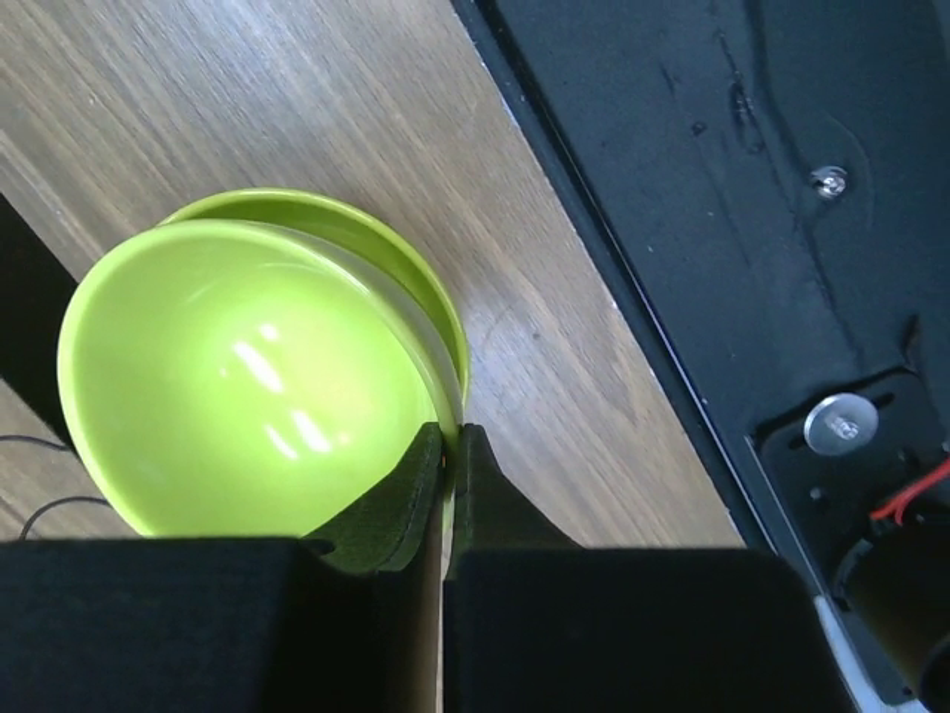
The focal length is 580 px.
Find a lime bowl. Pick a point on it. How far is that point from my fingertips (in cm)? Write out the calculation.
Where the fingertips would meet: pixel (454, 437), depth ≈ 14.9 cm
Lime bowl: pixel (248, 375), depth ≈ 17.0 cm
Forward = object depth − fingertip depth = 17.0 − 14.9 = 2.1 cm
Right of the fingertips ≈ -6.1 cm
Down from the fingertips ≈ -1.5 cm
Total distance = √(forward² + right² + down²) = √(2.1² + (-6.1)² + (-1.5)²) = 6.6 cm
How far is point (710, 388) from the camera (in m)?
0.245
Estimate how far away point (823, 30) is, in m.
0.194
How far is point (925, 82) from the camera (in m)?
0.200
